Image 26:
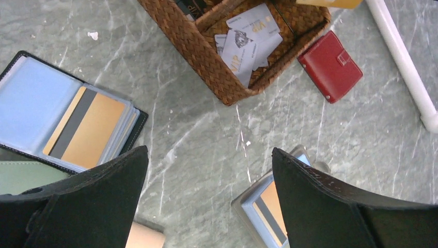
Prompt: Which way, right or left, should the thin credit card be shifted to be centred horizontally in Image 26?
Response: Right.

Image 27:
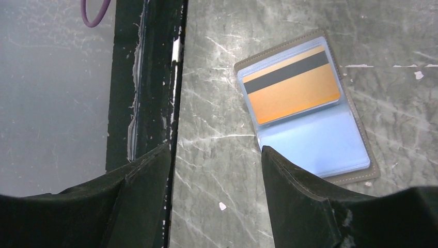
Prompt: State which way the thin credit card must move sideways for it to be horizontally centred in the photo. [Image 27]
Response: Left.

